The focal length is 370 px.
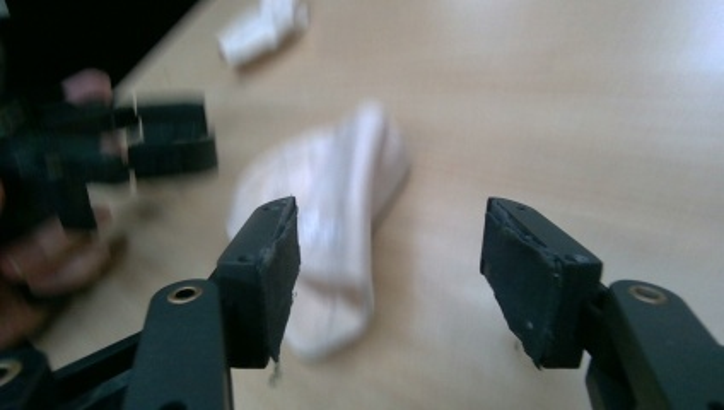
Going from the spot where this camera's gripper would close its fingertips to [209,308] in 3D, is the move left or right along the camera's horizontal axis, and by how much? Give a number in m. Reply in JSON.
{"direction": "left", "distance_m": 0.035}

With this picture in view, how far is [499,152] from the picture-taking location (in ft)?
0.554

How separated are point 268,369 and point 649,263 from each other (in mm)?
148

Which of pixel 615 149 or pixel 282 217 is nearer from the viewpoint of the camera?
pixel 282 217

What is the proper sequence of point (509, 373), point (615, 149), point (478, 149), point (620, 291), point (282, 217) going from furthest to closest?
1. point (478, 149)
2. point (615, 149)
3. point (509, 373)
4. point (282, 217)
5. point (620, 291)

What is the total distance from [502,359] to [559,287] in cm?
6.6

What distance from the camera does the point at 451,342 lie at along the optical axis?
132 mm

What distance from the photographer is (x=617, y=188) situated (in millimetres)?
138

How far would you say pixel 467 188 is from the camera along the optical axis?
16.6 centimetres

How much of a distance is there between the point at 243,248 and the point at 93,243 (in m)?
0.229

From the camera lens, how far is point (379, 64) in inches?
9.80

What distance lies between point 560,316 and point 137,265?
0.249m

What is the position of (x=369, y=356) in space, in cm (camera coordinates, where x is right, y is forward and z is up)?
(0.3, 14.2, -5.8)

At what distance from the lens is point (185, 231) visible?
23.7cm

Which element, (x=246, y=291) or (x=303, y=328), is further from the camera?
(x=303, y=328)

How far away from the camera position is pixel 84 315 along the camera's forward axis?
0.233 m

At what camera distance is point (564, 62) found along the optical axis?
0.183 metres

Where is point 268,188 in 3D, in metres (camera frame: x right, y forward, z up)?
(-0.054, 0.216, 0.009)

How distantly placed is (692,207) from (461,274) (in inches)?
3.14

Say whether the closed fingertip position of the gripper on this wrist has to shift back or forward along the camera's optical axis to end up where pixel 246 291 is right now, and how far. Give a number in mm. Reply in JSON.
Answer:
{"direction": "back", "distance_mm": 44}

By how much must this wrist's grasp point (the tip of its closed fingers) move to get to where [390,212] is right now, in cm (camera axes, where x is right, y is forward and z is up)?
(0.5, 6.4, 0.3)

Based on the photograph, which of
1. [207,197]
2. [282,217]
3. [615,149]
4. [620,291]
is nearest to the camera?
[620,291]

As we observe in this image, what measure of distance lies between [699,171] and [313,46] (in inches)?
10.33

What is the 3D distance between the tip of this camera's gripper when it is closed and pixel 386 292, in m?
0.051

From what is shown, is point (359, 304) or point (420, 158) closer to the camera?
point (359, 304)

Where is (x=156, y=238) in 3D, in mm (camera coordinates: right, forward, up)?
(-136, 246, -22)

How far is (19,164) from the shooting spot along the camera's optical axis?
15.5 centimetres
